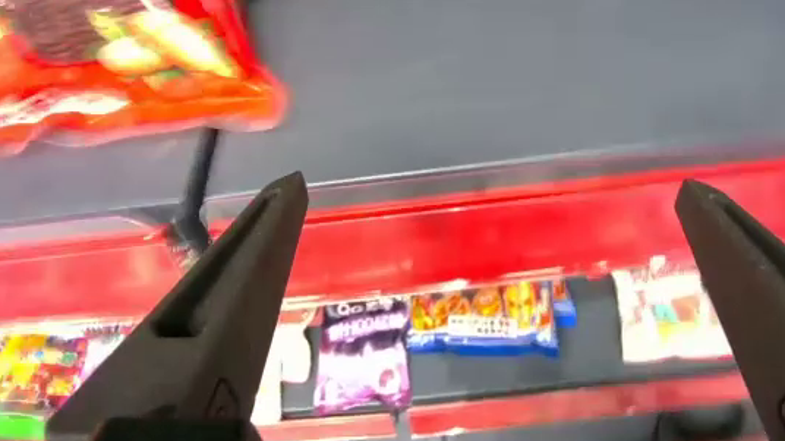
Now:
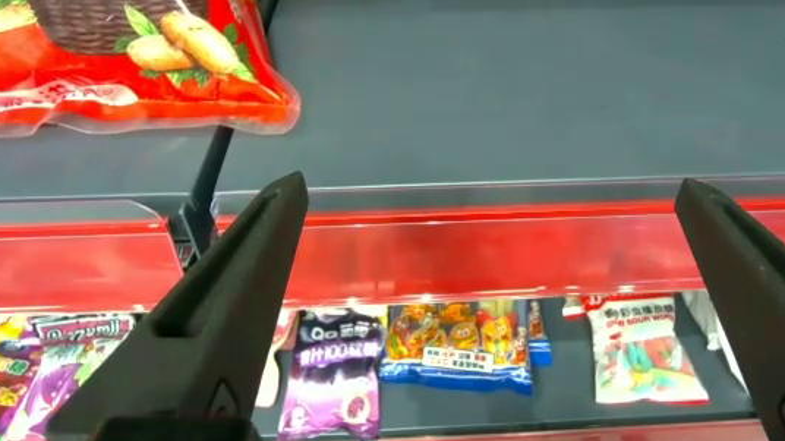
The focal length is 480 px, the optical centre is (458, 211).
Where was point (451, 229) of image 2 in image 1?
[453, 216]
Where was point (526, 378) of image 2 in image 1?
[551, 341]
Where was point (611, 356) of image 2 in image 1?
[637, 312]
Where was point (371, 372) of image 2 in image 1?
[398, 344]
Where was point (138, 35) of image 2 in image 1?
[107, 41]
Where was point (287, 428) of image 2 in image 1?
[322, 401]
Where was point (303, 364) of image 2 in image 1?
[332, 339]
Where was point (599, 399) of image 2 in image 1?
[627, 355]
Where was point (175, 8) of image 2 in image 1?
[140, 7]
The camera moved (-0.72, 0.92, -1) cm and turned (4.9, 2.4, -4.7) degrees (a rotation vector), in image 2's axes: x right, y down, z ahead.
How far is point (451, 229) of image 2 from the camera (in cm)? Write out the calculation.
In image 1: (453, 216)
Lens distortion: small
With the camera's turn undone = (453, 216) rotated by (-4.9, -2.4, 4.7) degrees = (431, 256)
Disparity in y = 256 - 229 = 27 px
Pixels from centre = 256 - 211 = 45 px
Depth = (focal length * move down - pixels from centre * move ahead) / disparity = (480 * 0.92 - 45 * (-1)) / 27 = (441.6 - (-45)) / 27 = 486.6 / 27 = 18.0 cm
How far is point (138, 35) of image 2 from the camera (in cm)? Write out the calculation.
In image 1: (107, 41)
Lens distortion: small
With the camera's turn undone = (107, 41) rotated by (-4.9, -2.4, 4.7) degrees = (100, 53)
Disparity in x = 100 - 138 = -38 px
Pixels from centre = 100 - 458 = -358 px
Depth = (focal length * move right - pixels from centre * move ahead) / disparity = (480 * (-0.72) - (-358) * (-1)) / (-38) = (-345.6 - 358) / (-38) = -703.6 / (-38) = 18.5 cm
